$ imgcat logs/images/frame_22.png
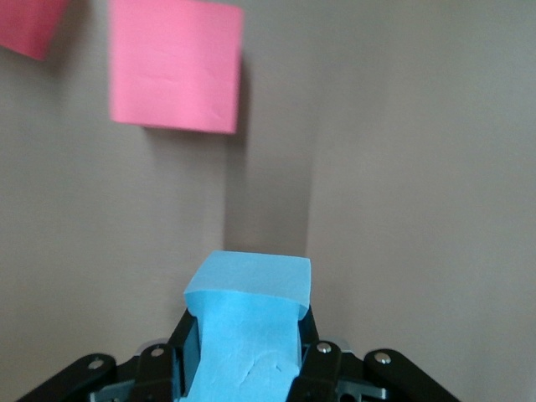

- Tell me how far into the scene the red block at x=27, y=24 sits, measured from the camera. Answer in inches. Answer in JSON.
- {"estimate_in": 6.7}
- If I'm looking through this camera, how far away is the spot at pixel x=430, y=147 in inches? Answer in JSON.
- {"estimate_in": 9.4}
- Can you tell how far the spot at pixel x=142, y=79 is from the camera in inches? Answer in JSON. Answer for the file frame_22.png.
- {"estimate_in": 5.9}
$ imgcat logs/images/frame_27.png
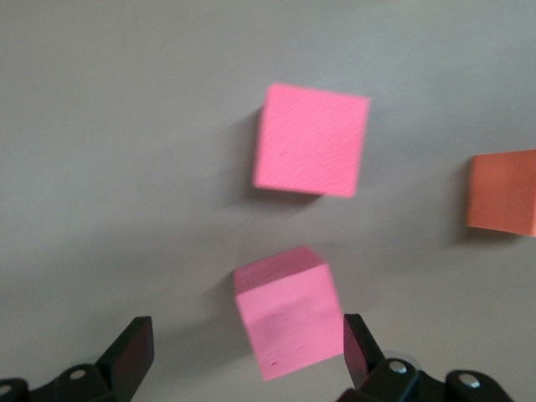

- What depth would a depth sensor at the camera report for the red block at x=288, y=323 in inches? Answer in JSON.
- {"estimate_in": 7.7}
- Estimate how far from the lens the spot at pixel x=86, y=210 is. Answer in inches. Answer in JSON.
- {"estimate_in": 9.3}
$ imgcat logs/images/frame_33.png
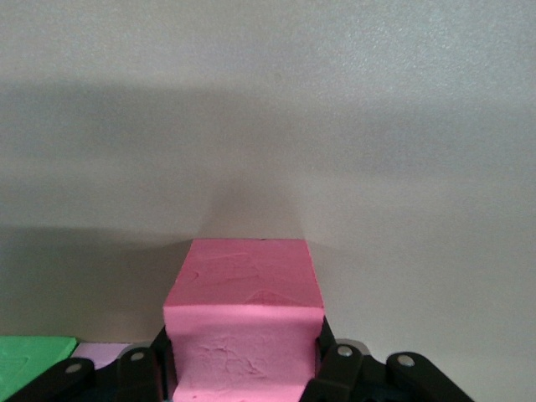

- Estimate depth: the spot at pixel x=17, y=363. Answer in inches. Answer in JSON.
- {"estimate_in": 6.7}
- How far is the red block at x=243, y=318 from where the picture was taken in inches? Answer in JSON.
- {"estimate_in": 4.5}
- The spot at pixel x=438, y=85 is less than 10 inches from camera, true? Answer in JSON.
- {"estimate": true}
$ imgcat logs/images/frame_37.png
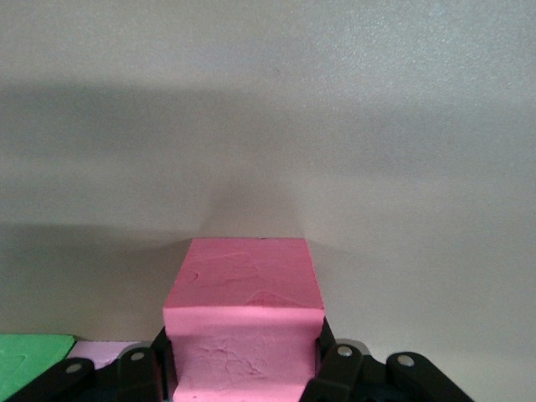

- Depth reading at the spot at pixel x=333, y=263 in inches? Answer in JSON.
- {"estimate_in": 6.9}
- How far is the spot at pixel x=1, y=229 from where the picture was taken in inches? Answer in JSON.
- {"estimate_in": 6.4}
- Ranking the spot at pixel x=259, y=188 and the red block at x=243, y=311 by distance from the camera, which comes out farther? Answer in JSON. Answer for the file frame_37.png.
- {"estimate": "spot at pixel x=259, y=188"}
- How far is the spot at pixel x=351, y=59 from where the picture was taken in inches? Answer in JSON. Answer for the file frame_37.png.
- {"estimate_in": 5.5}
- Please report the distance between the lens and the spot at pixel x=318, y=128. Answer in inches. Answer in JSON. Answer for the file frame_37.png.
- {"estimate_in": 5.9}
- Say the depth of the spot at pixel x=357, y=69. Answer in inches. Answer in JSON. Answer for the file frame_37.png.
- {"estimate_in": 5.6}
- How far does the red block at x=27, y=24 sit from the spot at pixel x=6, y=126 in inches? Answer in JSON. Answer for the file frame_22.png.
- {"estimate_in": 2.7}
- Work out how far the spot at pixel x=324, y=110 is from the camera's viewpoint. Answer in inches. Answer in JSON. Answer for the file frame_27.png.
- {"estimate_in": 7.6}
